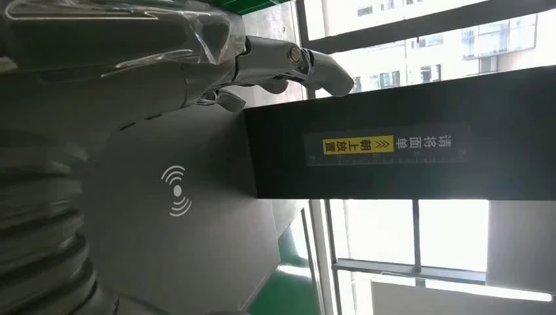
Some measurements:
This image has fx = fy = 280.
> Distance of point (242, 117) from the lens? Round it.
46cm.
